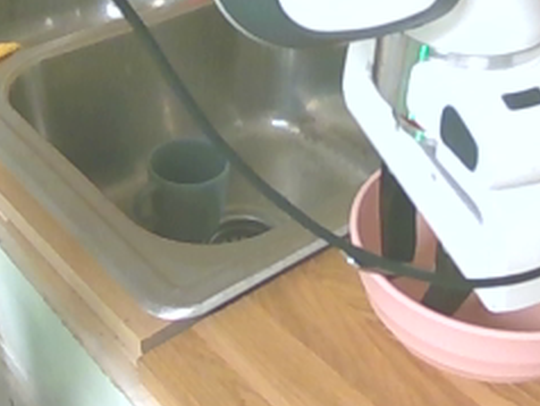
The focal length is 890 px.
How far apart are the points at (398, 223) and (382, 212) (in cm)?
1.3
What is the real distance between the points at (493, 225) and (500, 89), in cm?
6.3
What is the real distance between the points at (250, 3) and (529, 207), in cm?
16.1
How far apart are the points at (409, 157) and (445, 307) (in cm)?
9.4
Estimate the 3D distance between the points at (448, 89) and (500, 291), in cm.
10.2
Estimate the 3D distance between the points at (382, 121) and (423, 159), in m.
0.052
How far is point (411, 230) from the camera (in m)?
0.580
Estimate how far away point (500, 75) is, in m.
0.418
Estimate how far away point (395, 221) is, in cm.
56.9
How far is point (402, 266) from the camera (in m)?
0.600
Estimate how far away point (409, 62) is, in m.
0.428
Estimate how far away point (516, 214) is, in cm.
41.0
